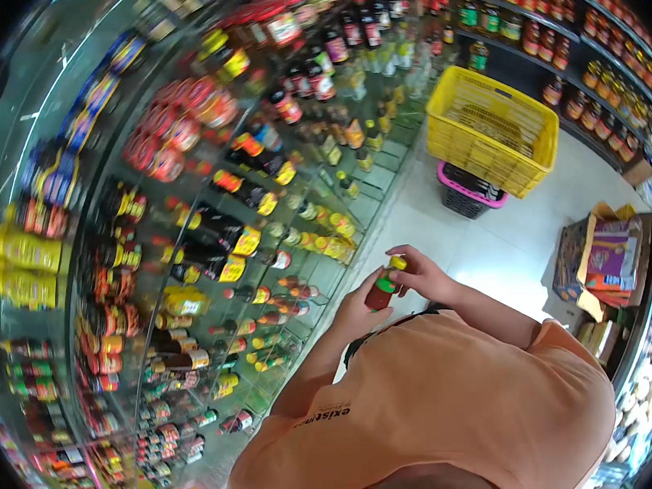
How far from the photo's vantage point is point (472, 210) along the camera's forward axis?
1.293 m

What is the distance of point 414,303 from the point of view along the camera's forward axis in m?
1.512

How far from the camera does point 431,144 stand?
1.007m

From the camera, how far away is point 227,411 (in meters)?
1.620

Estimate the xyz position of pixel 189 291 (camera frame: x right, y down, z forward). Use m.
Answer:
(-0.436, 0.147, 0.706)

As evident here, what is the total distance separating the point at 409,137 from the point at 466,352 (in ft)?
4.775

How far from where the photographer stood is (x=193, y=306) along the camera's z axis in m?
0.662

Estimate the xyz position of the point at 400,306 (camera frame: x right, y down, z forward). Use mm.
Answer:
(493, 408, 1578)

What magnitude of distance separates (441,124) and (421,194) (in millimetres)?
831

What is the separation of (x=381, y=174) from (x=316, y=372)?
1.401 meters

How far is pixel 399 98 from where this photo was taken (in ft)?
4.063

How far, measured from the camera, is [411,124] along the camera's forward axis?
4.427 ft

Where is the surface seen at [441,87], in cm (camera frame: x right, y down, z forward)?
(48.7, -66.8, 82.7)

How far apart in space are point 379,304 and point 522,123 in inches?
47.78

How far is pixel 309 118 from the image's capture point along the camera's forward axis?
88.8 centimetres

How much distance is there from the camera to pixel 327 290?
4.373 ft
